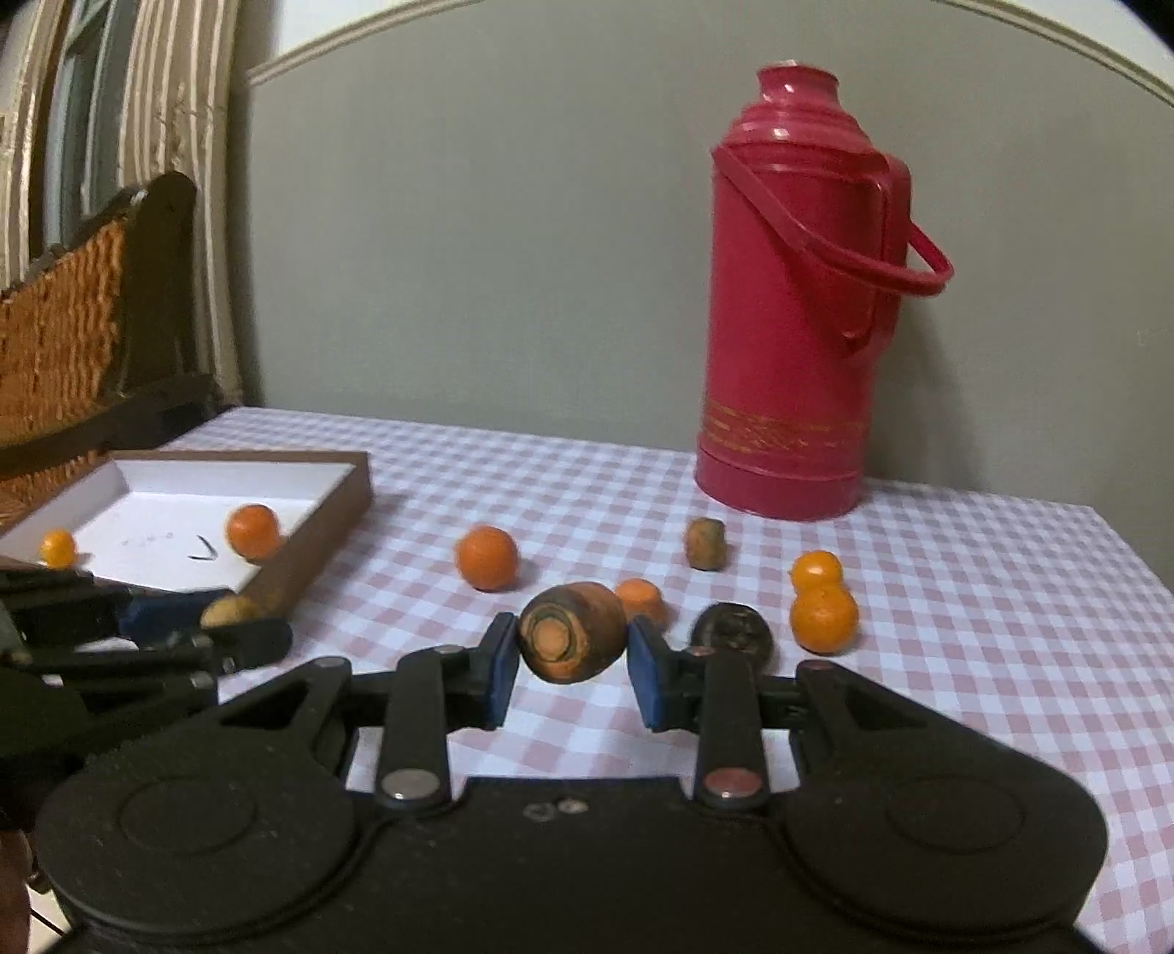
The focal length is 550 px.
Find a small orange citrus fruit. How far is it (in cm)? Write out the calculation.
Location: (486, 551)
Endpoints: (486, 525), (486, 591)
Apparent span = 591 - 525 = 66 px
Physical span ~ 4.0 cm
Depth = focal length * physical span / apparent span = 550 * 4.0 / 66 = 33.3 cm
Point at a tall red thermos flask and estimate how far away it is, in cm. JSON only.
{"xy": [780, 356], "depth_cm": 37.1}
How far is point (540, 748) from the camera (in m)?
0.22
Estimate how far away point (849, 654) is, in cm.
26.7
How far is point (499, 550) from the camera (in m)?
0.32
